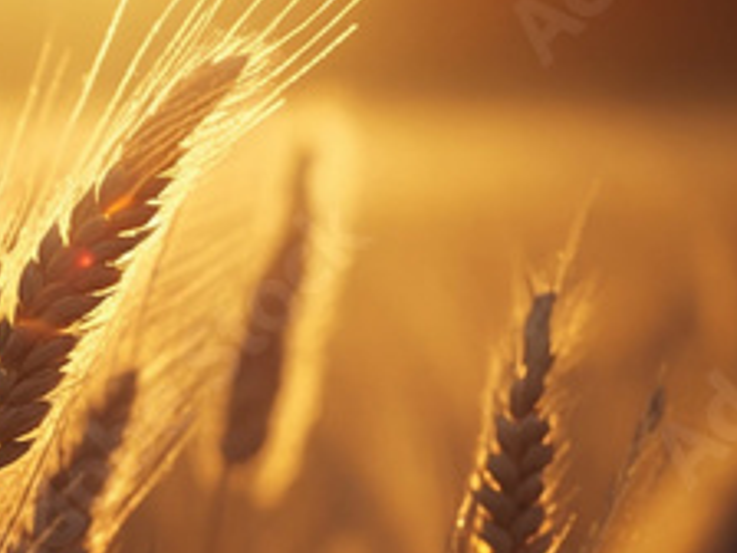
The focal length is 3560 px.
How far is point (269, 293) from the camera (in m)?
0.93
